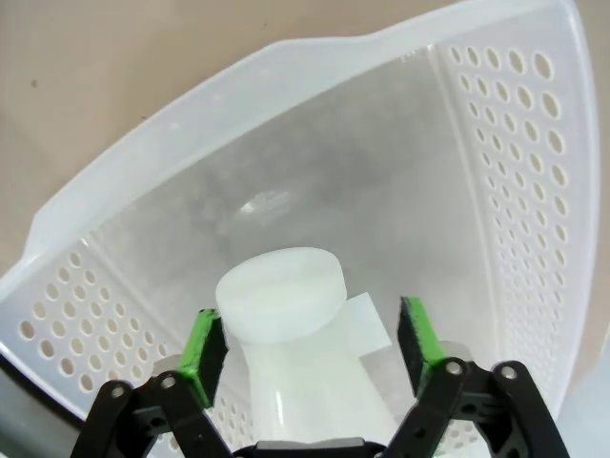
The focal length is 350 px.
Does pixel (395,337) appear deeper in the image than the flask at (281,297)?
Yes.
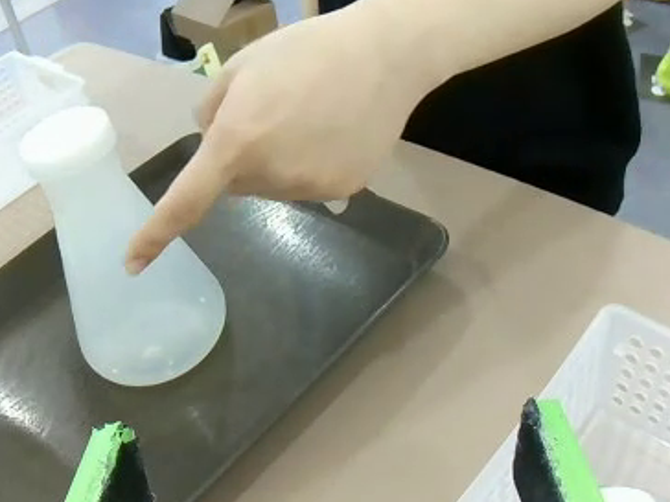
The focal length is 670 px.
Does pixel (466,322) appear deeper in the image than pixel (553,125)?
No.
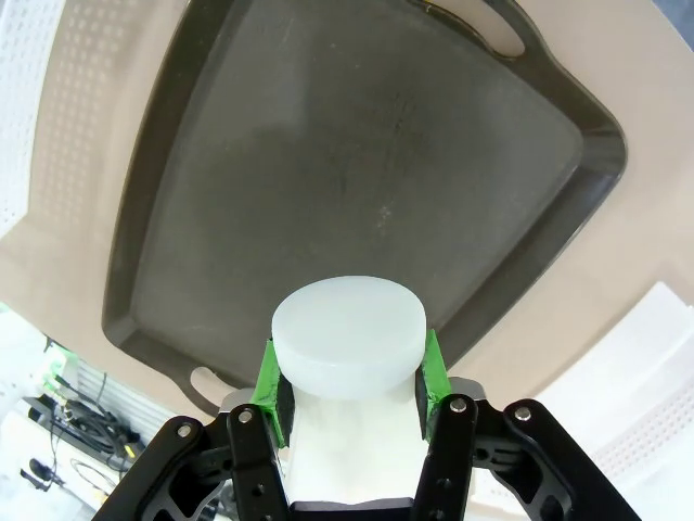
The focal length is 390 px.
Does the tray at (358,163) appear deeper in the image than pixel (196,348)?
No.
